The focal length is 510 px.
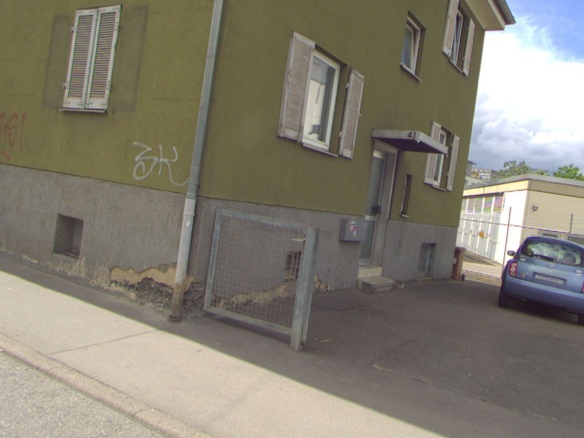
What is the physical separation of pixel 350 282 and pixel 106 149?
436 cm

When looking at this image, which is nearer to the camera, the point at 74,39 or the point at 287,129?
the point at 287,129

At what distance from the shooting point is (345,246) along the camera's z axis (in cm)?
836

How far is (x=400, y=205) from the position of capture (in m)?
10.0

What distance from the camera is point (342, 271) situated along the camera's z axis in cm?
838

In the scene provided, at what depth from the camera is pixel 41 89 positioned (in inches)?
295

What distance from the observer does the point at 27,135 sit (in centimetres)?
766

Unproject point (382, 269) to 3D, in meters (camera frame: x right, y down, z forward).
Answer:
(1.72, 0.92, 9.66)

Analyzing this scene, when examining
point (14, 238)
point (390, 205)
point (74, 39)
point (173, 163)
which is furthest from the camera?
point (390, 205)

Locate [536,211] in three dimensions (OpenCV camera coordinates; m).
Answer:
(10.78, -0.32, 22.15)

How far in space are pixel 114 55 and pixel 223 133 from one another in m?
2.08

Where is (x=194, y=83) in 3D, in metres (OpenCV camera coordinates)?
(-1.09, -1.46, 5.77)

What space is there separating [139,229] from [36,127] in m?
2.67

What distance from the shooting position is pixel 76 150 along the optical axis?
274 inches

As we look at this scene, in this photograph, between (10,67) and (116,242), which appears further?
(10,67)

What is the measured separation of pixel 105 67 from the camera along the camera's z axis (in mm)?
6658

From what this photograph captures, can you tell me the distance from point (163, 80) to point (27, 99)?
2850 mm

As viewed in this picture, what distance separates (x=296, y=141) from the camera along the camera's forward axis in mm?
6660

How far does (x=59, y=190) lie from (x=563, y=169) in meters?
72.8

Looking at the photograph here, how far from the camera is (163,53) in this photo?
610cm

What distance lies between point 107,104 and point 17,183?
7.38ft

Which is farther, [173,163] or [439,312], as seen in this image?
[439,312]

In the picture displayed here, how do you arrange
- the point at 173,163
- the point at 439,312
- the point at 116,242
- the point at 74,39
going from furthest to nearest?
the point at 439,312, the point at 74,39, the point at 116,242, the point at 173,163
